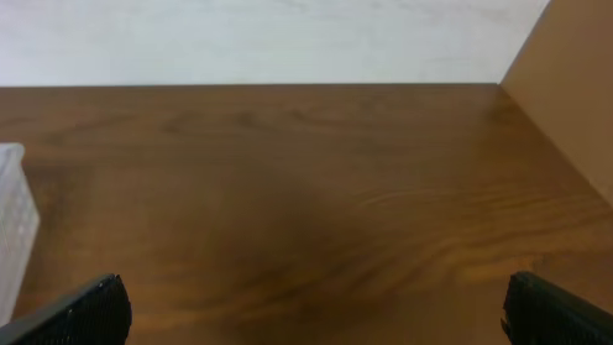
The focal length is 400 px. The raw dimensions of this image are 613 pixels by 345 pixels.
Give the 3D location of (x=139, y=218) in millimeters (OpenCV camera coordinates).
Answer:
(-171, 46, 411)

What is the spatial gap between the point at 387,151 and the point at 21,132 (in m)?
0.449

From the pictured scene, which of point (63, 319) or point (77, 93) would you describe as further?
point (77, 93)

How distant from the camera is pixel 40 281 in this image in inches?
13.84

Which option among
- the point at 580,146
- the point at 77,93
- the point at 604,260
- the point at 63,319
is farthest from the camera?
the point at 580,146

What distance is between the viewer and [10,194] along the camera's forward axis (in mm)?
313

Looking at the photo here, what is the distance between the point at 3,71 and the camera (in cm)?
49.8

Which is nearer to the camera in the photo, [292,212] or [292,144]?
[292,212]

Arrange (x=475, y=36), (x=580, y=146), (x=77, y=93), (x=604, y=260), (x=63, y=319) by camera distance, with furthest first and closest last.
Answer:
(x=475, y=36) → (x=580, y=146) → (x=77, y=93) → (x=604, y=260) → (x=63, y=319)

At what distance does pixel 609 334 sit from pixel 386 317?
0.331 m

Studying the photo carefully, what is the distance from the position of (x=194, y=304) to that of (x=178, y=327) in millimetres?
22

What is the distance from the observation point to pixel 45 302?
341 mm

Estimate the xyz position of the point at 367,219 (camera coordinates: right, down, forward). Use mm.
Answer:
(69, 52, 453)

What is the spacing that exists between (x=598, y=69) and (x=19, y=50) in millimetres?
755

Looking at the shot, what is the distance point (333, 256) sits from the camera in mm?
413

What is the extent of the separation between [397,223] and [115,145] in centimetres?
34.2

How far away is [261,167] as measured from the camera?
0.484 m

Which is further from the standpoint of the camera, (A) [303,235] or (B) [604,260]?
(B) [604,260]

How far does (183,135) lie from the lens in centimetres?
50.4

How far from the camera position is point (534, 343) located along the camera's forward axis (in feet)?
0.279

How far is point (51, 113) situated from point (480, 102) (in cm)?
63.0

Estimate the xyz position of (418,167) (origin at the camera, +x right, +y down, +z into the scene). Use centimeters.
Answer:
(14.7, -0.7, 52.5)

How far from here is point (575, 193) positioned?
0.536m
